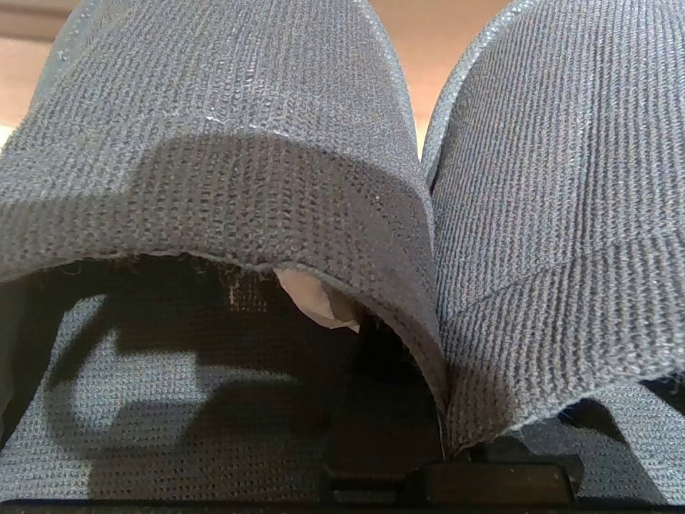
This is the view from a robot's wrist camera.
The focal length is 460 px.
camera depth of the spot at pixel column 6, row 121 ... 64 cm.
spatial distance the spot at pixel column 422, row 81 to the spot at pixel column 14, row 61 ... 54 cm.
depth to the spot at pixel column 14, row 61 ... 65 cm.
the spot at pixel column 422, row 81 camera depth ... 61 cm.
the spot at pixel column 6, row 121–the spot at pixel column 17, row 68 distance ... 7 cm.
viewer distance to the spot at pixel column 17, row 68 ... 65 cm.
